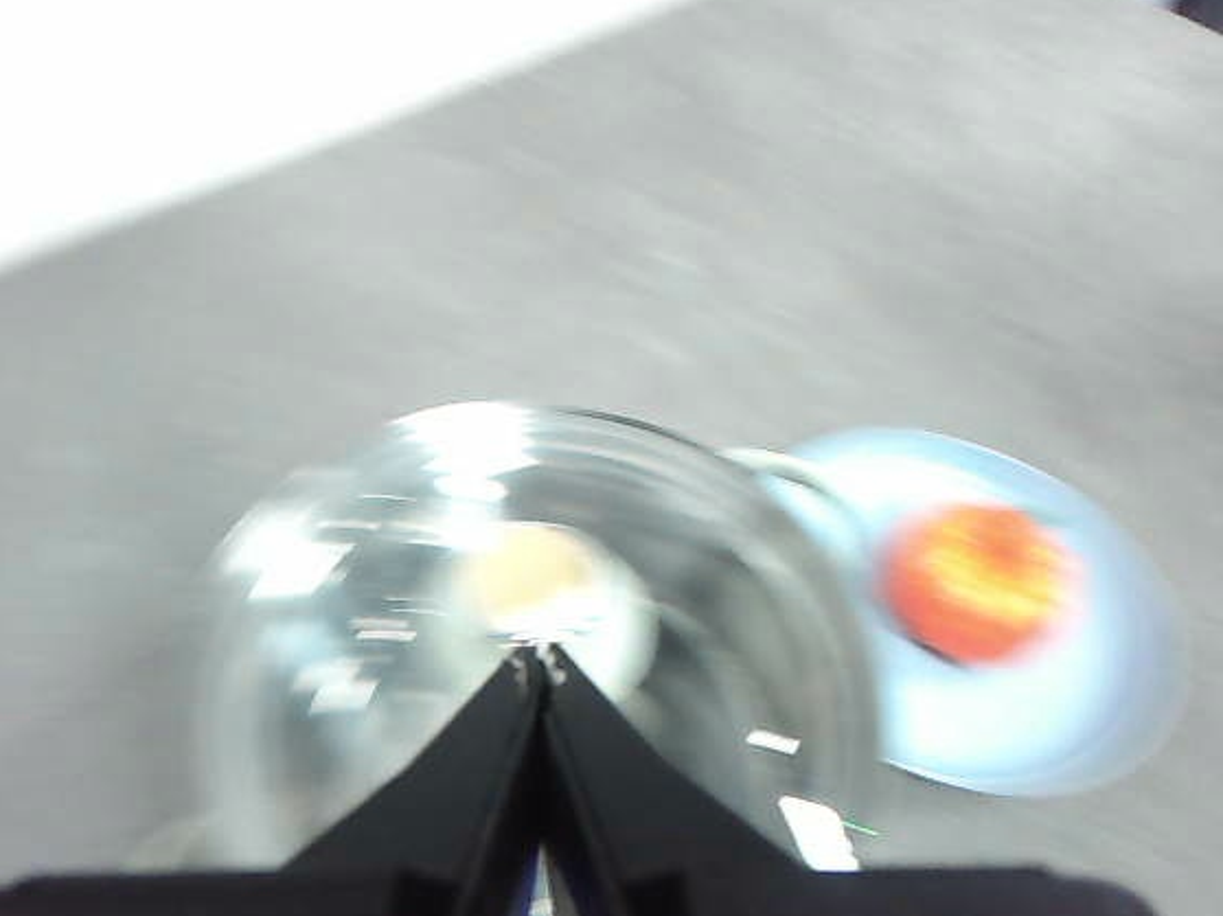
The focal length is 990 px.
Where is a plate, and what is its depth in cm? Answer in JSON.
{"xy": [1114, 676], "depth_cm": 48.6}
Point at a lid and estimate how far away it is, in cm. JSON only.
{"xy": [371, 610], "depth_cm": 39.6}
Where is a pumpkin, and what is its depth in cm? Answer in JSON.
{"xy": [980, 575], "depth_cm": 46.1}
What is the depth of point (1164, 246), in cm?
68.5
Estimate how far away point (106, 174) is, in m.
0.69
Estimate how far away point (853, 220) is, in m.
0.71
